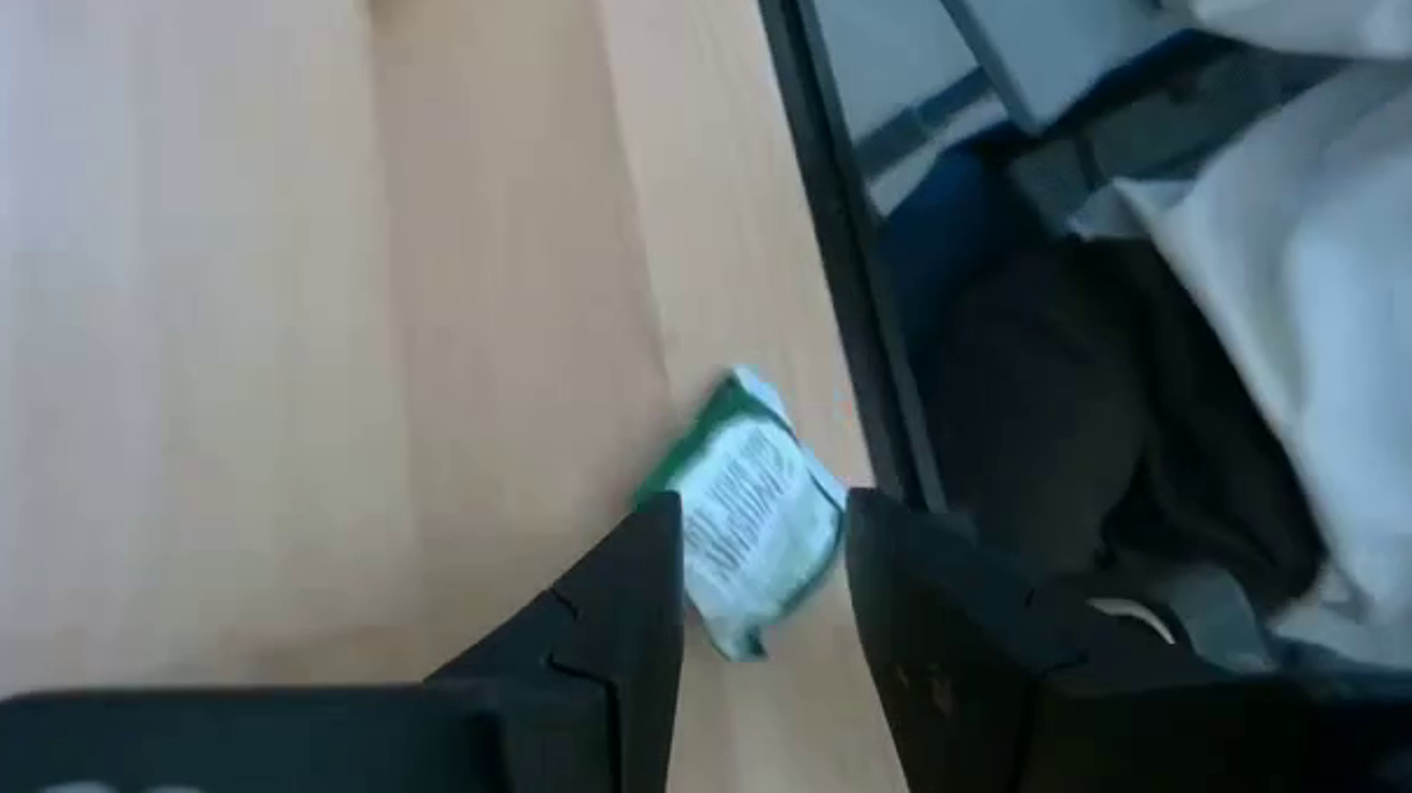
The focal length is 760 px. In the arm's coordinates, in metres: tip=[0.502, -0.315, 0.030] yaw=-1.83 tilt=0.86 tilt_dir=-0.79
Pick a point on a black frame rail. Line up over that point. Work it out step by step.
Black frame rail: pixel (836, 257)
Going straight down, the gripper lands at: (759, 512)
Gap right in the picture ≈ 0.018 m
Gap up in the picture ≈ 0.047 m
Picture right, in the arm's axes = (cos(yaw), sin(yaw)) = (cos(-1.83), sin(-1.83)) = (-0.256, -0.967)
Picture up, in the arm's axes = (-sin(yaw), cos(yaw)) = (0.967, -0.256)
Move = gap right × picture right + gap up × picture up = 0.018 × (-0.256, -0.967) + 0.047 × (0.967, -0.256) = (0.041, -0.029) m
New position = tip + move = (0.502, -0.315) + (0.041, -0.029) = (0.543, -0.344) m
Distance to move = √(0.041² + (-0.029)²) = 0.050 m
Lined up already (within 0.02 m)? 0.050 ≥ 0.02, so no
